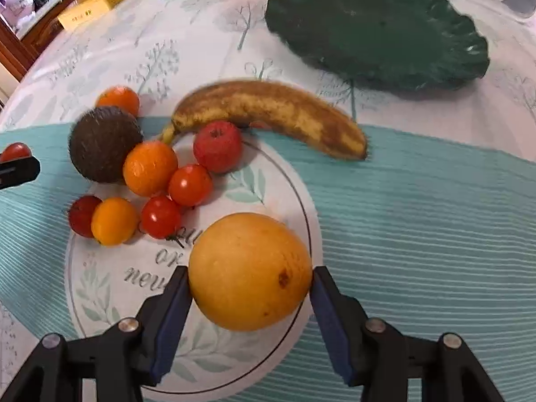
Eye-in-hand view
**Question:** If pixel size alone were used to judge real size, would that method underestimate or overestimate the large yellow-orange citrus fruit located at column 250, row 271 relative to the brown-spotted banana?
**Answer:** overestimate

**Question:** Towing the large yellow-orange citrus fruit located at column 250, row 271 and the red apple away from the lens together, is the red apple the trailing one?
**Answer:** no

**Question:** Sweeping your eyes right to left across the picture, which one do you see second, the large yellow-orange citrus fruit located at column 250, row 271 or the dark avocado?
**Answer:** the dark avocado

**Question:** Zoomed in at the top of this image and scrolling down, which of the large yellow-orange citrus fruit located at column 250, row 271 or the red apple comes into view first?
**Answer:** the red apple

**Question:** If this photo were mirrored top-to-bottom, would the brown-spotted banana appear on the left or right of the dark avocado?
**Answer:** right

**Question:** Which way should the yellow box located at column 93, row 4 be pushed to move it toward the middle of the photo, right or left?
**Answer:** right

